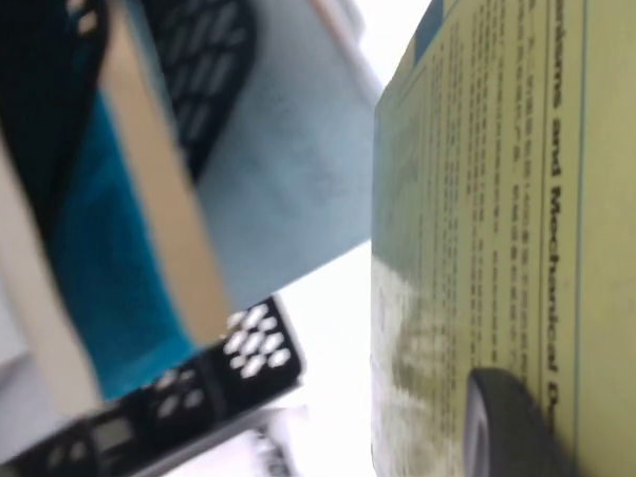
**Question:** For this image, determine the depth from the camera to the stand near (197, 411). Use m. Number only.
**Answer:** 0.443

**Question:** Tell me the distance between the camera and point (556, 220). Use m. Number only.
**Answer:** 0.101

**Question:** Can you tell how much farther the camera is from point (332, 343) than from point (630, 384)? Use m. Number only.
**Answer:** 0.584

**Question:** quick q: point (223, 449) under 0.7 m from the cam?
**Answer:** yes

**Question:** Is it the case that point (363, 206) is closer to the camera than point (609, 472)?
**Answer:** no

